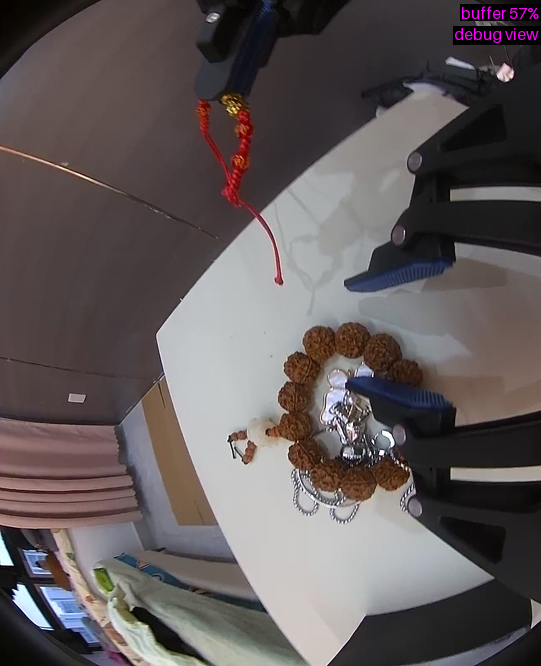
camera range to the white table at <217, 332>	8.1 in
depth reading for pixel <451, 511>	1.9 in
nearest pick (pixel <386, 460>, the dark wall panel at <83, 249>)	pixel <386, 460>
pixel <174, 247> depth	22.7 in
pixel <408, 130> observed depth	5.1 in
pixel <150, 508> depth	42.6 in
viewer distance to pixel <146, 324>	30.0 in
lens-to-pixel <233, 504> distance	6.8 in
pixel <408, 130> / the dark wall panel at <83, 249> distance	25.5 in
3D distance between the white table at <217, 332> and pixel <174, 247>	19.0 in
